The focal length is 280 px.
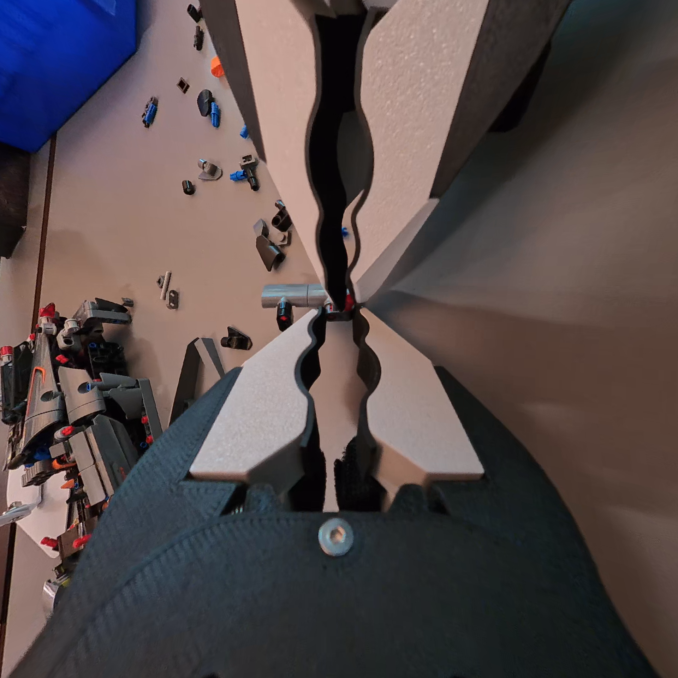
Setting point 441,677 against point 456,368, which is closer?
point 441,677

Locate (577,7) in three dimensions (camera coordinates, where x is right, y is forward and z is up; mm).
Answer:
(98, 116, 136)

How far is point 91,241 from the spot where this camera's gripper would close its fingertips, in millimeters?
321

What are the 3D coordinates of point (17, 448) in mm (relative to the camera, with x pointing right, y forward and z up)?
(-224, 198, -76)

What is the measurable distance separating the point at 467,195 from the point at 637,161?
0.189ft

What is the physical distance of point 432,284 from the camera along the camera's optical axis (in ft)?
0.451

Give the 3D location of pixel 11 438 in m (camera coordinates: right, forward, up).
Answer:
(-0.237, 0.206, -0.072)

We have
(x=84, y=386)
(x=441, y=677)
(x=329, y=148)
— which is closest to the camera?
(x=441, y=677)

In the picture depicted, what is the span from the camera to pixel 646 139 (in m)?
0.105

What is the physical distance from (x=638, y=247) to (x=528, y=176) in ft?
0.162

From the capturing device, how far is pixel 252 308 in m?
0.191

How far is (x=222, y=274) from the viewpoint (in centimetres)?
20.7

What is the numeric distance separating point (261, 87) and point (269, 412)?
94 mm

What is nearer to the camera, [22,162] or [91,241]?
[91,241]

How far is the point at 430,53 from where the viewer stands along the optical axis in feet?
0.203

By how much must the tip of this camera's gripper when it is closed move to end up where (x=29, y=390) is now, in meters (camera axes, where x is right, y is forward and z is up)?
(-0.230, 0.059, -0.053)

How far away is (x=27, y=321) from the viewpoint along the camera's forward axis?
1.242 ft

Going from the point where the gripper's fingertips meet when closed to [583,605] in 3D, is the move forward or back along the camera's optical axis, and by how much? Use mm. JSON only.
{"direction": "back", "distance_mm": 107}

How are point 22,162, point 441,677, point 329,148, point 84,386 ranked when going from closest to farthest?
point 441,677 < point 329,148 < point 84,386 < point 22,162

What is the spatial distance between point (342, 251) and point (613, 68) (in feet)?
0.411

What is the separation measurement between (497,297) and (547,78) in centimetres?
9.4

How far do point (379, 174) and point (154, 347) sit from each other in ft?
0.776

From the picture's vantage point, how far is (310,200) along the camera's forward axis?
99 millimetres

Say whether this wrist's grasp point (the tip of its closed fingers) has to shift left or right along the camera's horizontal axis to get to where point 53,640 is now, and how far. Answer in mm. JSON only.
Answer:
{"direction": "left", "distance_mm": 42}

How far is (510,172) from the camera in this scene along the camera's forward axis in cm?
12.5

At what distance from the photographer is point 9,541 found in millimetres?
362

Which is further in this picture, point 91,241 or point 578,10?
point 91,241
